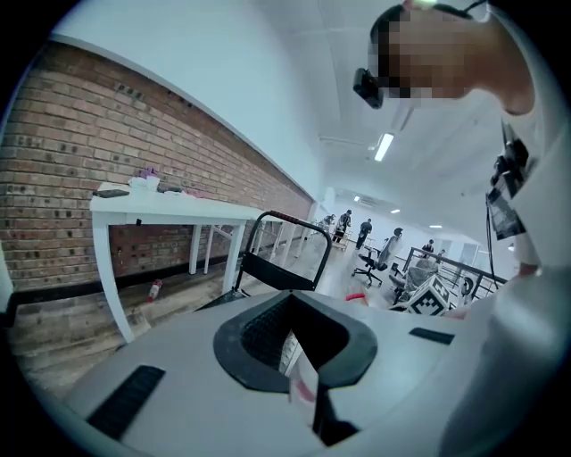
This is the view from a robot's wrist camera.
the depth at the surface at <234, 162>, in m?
around 1.259 meters

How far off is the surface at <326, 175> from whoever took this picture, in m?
around 4.163 meters

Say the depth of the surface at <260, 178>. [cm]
around 171.9 centimeters

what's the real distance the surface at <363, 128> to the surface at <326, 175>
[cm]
around 189.8 centimeters

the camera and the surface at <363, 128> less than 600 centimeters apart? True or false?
true

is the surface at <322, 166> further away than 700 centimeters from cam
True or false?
false

